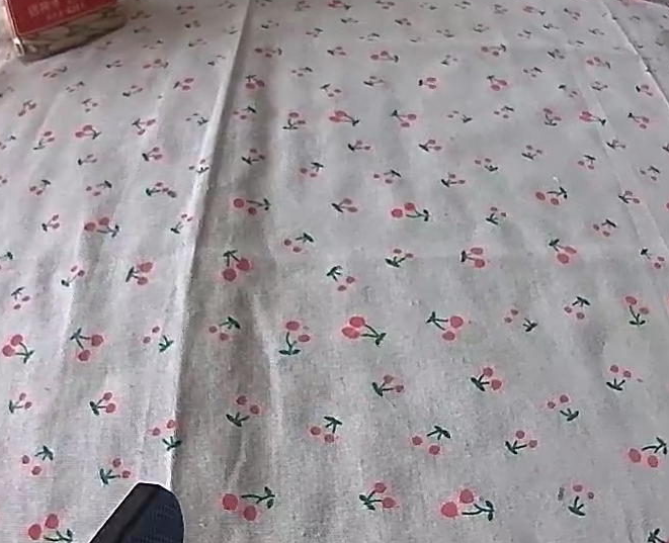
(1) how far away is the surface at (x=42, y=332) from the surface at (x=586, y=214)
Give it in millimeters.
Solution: 274 mm
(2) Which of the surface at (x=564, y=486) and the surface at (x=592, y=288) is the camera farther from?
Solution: The surface at (x=592, y=288)
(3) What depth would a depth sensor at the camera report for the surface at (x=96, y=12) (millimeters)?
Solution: 411 mm
